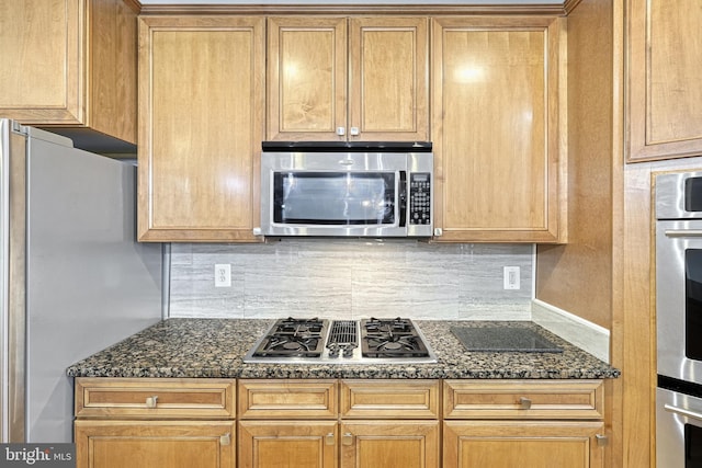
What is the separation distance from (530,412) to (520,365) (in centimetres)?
17

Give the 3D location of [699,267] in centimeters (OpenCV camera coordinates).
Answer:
(111, 11, 124)

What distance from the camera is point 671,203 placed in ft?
4.25

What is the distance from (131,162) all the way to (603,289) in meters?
2.26

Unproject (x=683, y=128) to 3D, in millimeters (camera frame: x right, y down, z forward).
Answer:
(1093, -346, 1278)

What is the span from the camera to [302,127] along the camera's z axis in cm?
173

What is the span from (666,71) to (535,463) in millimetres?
1432

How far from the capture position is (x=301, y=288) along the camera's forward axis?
2094 millimetres

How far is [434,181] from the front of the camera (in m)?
1.73

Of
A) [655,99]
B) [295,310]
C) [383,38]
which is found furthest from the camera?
[295,310]

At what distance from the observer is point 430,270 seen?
6.87 feet

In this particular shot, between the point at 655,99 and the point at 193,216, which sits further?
the point at 193,216

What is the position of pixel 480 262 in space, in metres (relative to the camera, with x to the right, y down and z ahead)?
(0.70, 0.15, 2.10)

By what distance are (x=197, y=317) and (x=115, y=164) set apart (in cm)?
88

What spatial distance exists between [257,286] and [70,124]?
1088mm

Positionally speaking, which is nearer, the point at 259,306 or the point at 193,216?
the point at 193,216

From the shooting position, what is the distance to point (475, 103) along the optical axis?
172 cm

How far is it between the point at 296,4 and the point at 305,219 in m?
0.95

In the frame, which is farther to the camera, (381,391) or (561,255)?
(561,255)

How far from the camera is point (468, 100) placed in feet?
5.66

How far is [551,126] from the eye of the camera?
1.72 metres

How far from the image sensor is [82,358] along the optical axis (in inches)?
57.2

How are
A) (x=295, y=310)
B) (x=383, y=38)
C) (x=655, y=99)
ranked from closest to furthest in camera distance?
(x=655, y=99) < (x=383, y=38) < (x=295, y=310)
